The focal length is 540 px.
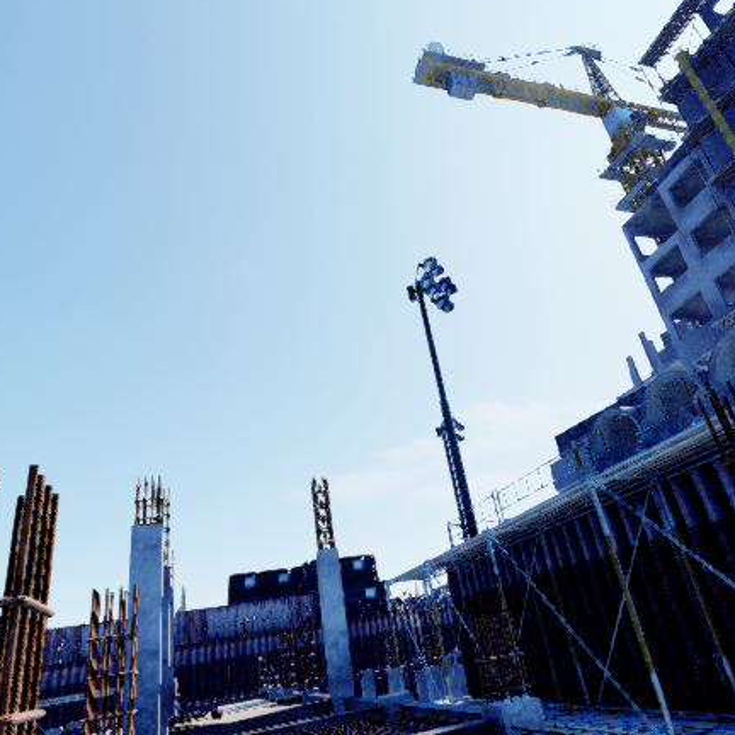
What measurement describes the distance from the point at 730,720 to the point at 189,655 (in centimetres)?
3551

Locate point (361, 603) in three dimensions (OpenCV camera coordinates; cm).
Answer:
(-38, 1873, 4263)

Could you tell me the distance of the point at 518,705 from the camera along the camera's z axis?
7053 mm

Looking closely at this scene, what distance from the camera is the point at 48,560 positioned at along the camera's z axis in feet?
8.55

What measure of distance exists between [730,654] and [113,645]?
129ft

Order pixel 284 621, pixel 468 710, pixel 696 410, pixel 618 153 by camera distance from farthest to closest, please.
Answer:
pixel 618 153
pixel 284 621
pixel 696 410
pixel 468 710

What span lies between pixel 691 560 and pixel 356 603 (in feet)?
122

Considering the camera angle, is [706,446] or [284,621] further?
[284,621]

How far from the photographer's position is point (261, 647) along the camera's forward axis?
37138mm

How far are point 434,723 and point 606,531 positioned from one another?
169 inches

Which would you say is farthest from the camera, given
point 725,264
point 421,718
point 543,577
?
point 725,264

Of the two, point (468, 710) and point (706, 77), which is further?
point (706, 77)

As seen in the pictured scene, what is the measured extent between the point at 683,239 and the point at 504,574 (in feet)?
105

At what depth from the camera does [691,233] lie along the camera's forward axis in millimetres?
36837

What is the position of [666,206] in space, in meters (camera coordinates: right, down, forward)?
(22.83, -12.18, 41.04)

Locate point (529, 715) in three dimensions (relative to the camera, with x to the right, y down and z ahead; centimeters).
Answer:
(217, 464, 703)

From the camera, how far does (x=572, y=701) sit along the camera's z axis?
1216cm

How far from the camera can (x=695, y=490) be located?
9395mm

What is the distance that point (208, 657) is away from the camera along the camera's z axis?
36006 mm

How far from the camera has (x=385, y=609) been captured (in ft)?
141

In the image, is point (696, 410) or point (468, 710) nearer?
point (468, 710)

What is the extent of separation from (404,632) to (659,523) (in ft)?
113

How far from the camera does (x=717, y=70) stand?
34.9 m
